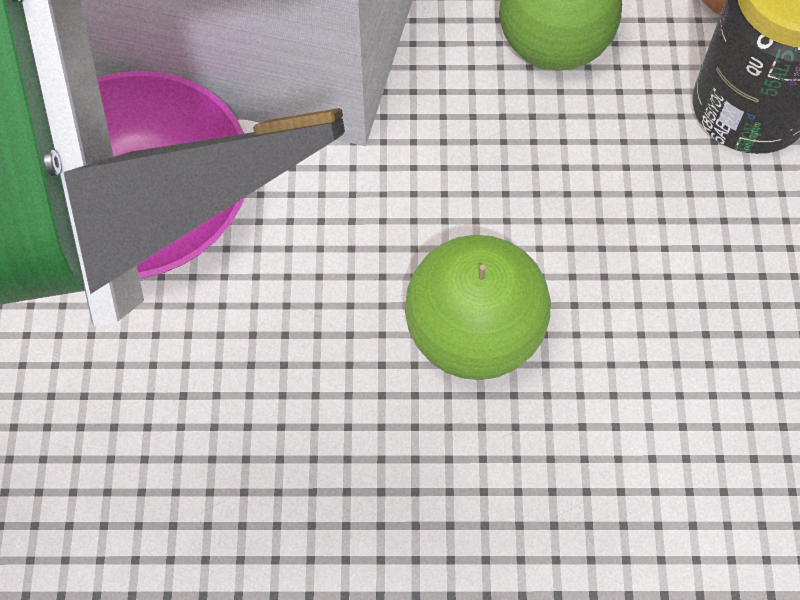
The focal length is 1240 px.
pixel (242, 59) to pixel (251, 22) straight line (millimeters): 33
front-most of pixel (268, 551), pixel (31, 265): pixel (31, 265)
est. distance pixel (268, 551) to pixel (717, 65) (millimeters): 319
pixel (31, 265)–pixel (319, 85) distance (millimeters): 382
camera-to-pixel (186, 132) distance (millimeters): 647
